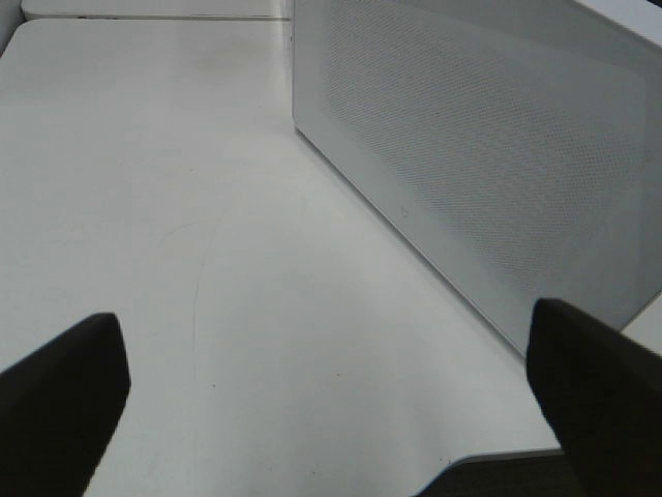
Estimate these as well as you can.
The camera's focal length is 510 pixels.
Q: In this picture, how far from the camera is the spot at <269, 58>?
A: 64.7cm
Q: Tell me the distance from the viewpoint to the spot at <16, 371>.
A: 9.1cm
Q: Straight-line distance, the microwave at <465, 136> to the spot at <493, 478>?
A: 22.1cm
